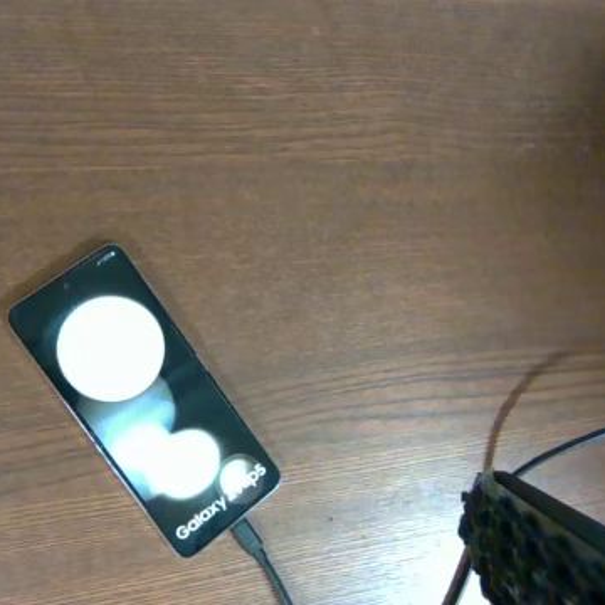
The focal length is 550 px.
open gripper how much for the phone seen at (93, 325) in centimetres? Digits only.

7.0

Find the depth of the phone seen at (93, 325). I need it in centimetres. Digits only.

28.9

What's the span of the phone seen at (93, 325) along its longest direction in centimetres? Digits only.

16.2

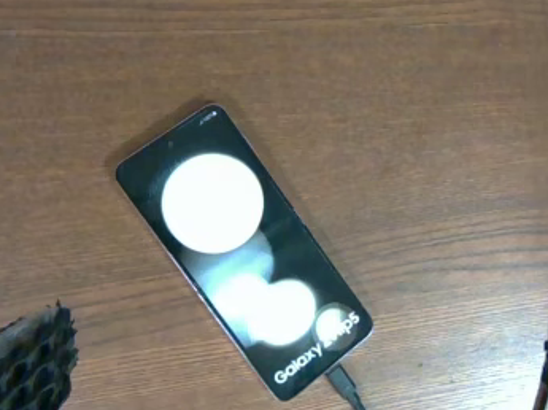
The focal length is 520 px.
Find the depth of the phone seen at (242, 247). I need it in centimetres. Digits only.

29.2

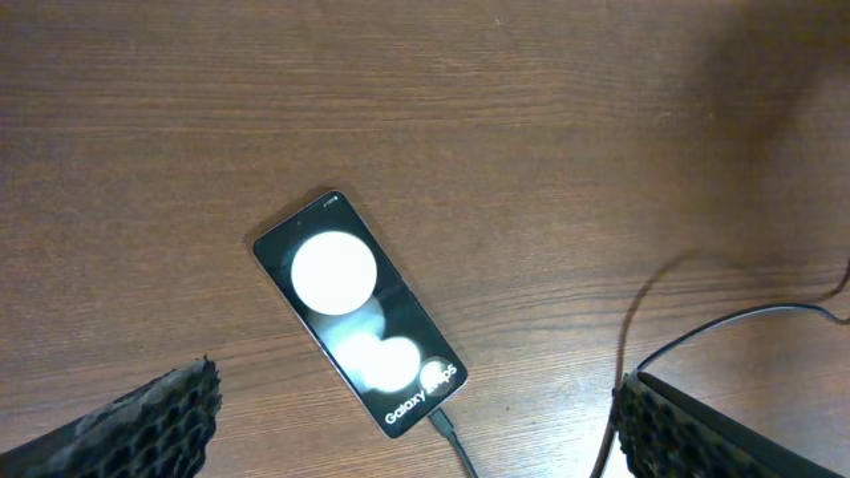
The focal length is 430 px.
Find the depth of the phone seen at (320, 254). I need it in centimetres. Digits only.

28.9

